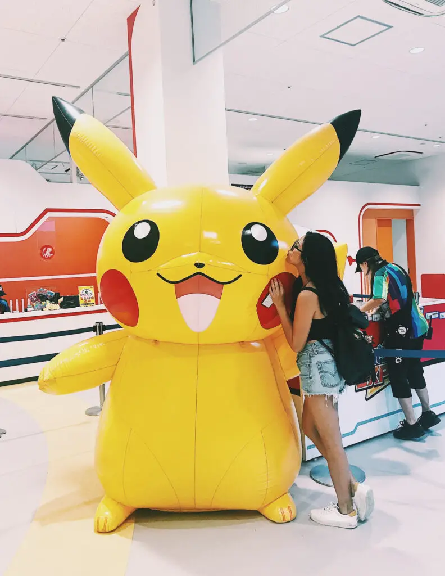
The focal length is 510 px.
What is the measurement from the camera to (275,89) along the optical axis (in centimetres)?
604

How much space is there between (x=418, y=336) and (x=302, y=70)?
3300 millimetres

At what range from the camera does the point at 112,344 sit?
8.82 feet

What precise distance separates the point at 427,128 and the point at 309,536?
7.75 metres

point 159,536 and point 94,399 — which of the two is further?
point 94,399

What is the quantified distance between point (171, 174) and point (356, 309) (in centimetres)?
166

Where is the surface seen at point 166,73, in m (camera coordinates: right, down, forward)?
(-0.38, -1.46, 3.48)

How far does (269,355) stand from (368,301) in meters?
1.28

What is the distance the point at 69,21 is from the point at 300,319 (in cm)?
324

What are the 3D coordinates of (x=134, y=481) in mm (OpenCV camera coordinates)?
(-424, 929, 2451)

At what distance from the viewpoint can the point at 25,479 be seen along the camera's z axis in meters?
3.22

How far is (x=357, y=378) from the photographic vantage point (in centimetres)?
243

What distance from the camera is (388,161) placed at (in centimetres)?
1159

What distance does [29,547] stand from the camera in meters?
2.41

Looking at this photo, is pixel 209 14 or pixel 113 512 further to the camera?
pixel 209 14

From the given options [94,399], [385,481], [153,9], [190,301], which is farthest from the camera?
[94,399]

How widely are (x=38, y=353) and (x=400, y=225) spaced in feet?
31.1

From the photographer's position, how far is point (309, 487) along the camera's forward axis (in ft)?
9.66

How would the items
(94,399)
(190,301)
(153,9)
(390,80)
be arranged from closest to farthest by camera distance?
1. (190,301)
2. (153,9)
3. (94,399)
4. (390,80)

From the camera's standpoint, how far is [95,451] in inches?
104

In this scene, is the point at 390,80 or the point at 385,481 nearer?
the point at 385,481

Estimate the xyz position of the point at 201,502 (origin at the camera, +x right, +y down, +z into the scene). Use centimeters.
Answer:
(-10, 103, 247)

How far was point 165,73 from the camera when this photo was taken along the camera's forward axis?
3473mm
